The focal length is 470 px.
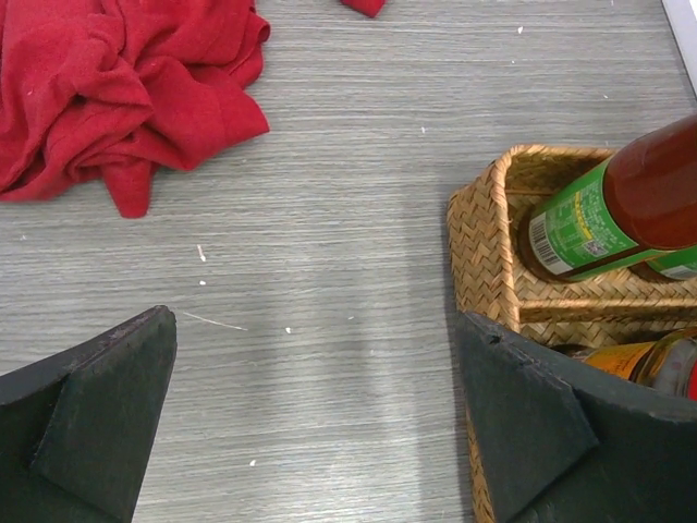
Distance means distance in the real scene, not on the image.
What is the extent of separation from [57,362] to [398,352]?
200 mm

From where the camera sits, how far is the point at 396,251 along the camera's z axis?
0.286 metres

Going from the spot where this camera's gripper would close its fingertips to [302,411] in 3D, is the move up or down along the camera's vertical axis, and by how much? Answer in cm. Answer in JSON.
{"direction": "down", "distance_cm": 6.3}

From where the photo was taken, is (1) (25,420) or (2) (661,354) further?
(2) (661,354)

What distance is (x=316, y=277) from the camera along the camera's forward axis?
27.5 cm

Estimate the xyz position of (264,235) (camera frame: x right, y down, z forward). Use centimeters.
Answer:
(-5.0, -1.5, 27.6)

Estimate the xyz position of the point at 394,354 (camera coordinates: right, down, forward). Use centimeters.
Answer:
(2.6, 5.3, 27.0)

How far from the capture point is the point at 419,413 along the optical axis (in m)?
0.264

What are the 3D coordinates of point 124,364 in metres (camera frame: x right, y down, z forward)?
(-0.053, 0.025, 0.109)

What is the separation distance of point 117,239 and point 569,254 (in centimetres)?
24.9

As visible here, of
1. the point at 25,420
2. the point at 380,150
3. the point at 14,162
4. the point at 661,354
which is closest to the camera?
the point at 25,420

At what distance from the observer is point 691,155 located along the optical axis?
0.593 feet

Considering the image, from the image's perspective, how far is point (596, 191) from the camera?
8.83 inches

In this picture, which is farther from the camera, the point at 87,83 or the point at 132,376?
the point at 87,83

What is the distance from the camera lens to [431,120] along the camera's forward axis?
1.022ft

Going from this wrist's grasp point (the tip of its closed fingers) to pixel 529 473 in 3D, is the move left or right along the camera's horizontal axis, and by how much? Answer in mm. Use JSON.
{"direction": "right", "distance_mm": 49}

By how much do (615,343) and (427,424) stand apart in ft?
0.410

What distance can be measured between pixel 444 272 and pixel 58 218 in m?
0.228

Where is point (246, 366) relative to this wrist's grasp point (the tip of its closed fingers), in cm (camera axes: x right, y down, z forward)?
(-4.5, 3.9, 10.7)

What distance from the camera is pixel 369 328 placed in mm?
272

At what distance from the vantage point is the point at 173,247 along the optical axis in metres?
0.266

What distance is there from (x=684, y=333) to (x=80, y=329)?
0.907 ft

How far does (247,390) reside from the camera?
25.3cm

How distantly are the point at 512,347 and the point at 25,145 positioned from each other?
249 mm

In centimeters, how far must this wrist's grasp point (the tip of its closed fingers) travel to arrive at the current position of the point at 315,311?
12.1

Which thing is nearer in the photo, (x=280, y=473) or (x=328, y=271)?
(x=280, y=473)

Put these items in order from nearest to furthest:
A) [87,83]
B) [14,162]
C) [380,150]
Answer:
1. [87,83]
2. [14,162]
3. [380,150]
